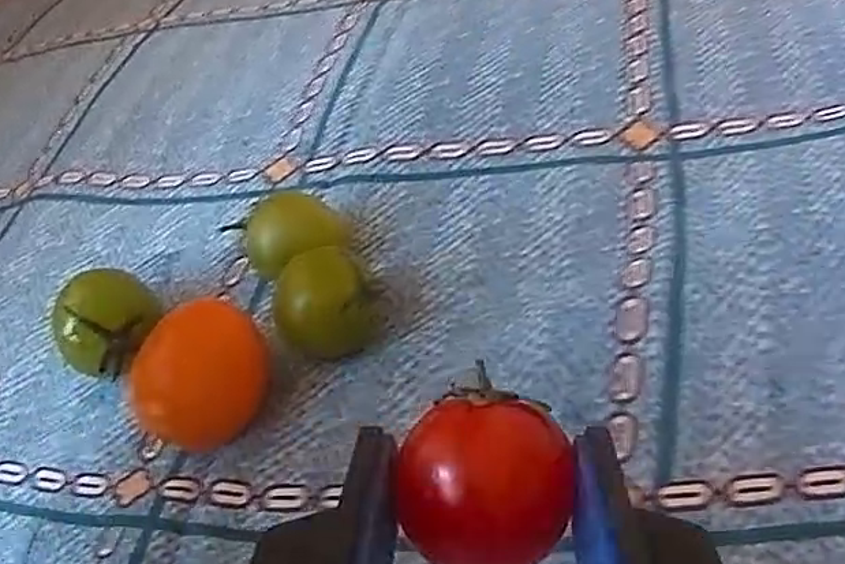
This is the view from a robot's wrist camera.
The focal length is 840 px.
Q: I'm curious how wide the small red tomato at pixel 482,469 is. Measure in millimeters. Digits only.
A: 26
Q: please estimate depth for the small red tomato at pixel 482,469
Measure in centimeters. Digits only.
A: 11.1
